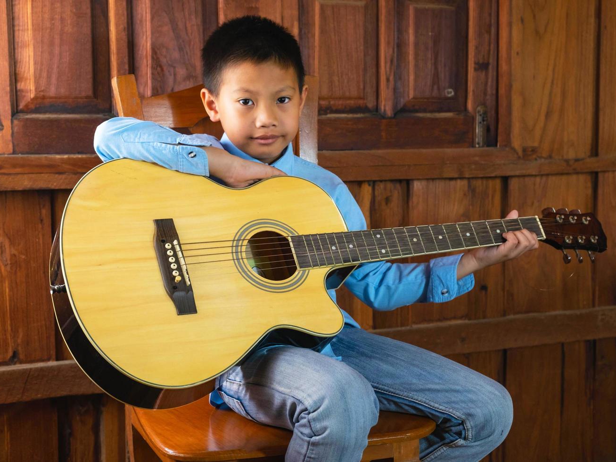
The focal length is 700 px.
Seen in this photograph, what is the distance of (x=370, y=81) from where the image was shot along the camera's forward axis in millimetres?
2237

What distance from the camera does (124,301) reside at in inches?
48.8

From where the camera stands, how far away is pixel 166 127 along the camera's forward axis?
5.07ft

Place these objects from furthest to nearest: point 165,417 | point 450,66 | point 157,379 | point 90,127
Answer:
point 450,66 > point 90,127 > point 165,417 > point 157,379

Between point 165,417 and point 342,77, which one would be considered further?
point 342,77

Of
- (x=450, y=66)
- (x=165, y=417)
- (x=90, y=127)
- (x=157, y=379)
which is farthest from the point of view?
(x=450, y=66)

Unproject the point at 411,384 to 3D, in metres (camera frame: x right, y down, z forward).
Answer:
(0.22, 0.32, 1.47)

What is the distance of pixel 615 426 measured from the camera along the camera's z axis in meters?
2.64

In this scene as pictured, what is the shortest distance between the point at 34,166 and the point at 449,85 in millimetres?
1331

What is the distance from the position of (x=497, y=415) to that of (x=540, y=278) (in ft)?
3.73

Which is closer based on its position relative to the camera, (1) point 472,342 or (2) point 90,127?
(2) point 90,127

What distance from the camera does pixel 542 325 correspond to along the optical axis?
2450mm

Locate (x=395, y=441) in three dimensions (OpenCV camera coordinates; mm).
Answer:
(174, 417, 1379)

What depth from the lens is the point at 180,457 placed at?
1300mm

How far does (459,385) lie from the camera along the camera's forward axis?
1457 millimetres

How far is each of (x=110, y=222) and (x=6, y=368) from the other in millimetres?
841

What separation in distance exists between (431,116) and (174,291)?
132 centimetres

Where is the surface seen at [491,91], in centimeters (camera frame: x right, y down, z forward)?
(63, -48, 237)

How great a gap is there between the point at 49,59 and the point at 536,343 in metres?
1.83

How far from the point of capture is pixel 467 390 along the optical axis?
57.1 inches

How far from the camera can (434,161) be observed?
2266mm

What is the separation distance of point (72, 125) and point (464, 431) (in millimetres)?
1301
